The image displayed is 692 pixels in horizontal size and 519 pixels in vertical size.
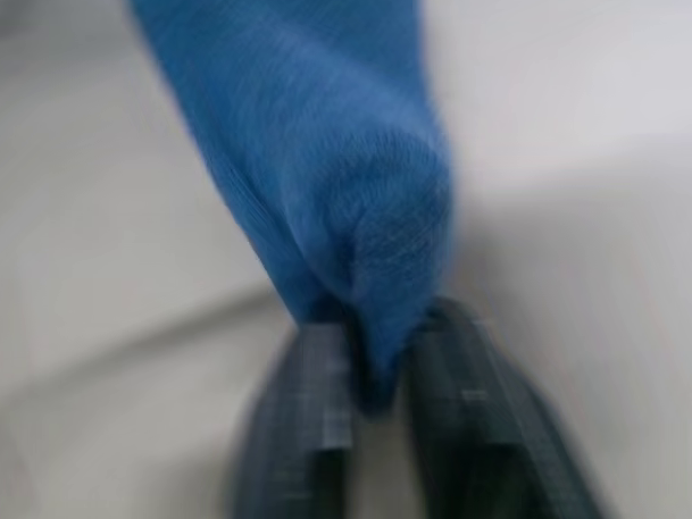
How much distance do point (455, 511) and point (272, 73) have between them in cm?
8.5

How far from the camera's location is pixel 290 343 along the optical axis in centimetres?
7.0

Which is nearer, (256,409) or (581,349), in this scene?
(256,409)

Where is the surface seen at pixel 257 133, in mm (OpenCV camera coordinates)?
(-18, -26, 90)

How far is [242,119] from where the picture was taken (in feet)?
0.303

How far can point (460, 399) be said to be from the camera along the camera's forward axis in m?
0.064

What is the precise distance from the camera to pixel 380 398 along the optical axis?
7.6 cm

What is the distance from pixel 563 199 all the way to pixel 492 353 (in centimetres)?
6.0

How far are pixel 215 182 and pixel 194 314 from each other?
0.029 metres

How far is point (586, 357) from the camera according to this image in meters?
0.094

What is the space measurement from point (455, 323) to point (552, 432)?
20mm

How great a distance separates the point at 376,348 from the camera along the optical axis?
7.4 centimetres

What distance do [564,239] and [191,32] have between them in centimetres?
9.7

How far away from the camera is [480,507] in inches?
2.52

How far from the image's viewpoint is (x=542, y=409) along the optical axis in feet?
0.213

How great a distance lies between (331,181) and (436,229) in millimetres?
20

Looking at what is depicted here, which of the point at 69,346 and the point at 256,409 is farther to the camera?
the point at 69,346

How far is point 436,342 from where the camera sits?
70mm

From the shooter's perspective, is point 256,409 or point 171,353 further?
point 171,353

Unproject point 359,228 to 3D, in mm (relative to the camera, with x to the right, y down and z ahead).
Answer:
(2, -5, 75)

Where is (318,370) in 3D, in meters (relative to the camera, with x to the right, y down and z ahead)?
(-0.004, 0.017, 0.067)
